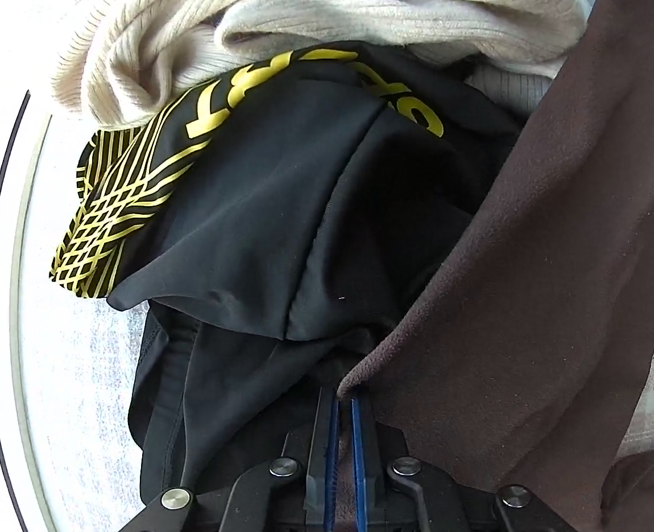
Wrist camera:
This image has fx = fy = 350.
[INFO] the spot at (487, 467) observed depth: 11.6 cm
[INFO] the brown garment near (551, 272) distance from lens: 11.1 cm
[INFO] farther of the spot at (256, 58) and the spot at (418, 319): the spot at (256, 58)
[INFO] dist the brown garment near (551, 272) to the spot at (554, 389): 4.8 cm
[INFO] the spot at (240, 271) distance from viewpoint: 11.8 cm
[INFO] the spot at (554, 389) distance from viewpoint: 11.2 cm
